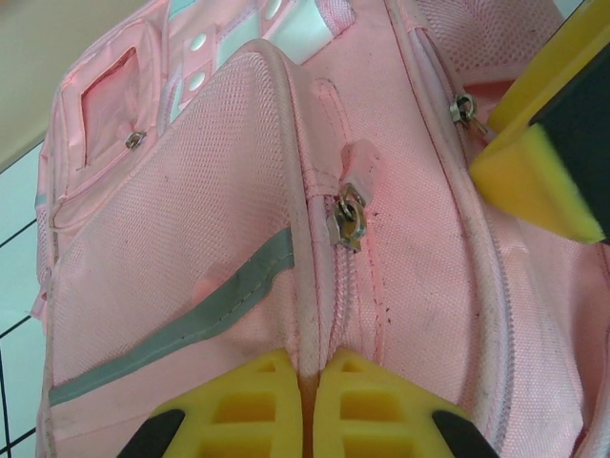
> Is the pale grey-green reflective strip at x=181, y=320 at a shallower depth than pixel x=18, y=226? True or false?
true
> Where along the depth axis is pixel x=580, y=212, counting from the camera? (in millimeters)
approx. 83 millimeters
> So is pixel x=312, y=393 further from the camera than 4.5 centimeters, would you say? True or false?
true
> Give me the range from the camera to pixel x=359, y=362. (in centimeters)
approx. 8.2 centimeters
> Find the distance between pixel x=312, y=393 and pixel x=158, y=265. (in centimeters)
approx. 9.7 centimeters
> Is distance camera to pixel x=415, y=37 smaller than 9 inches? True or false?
true
